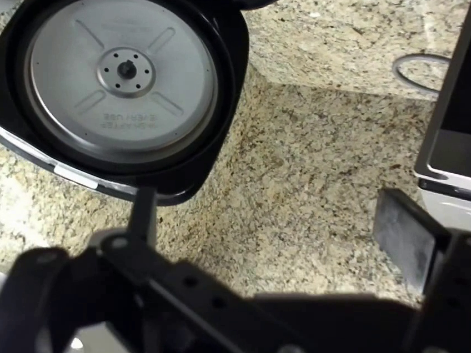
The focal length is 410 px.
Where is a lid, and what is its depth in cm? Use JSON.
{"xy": [121, 71], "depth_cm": 39.8}
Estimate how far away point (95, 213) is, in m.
0.668
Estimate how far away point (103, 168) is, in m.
0.363
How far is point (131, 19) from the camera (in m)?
0.422
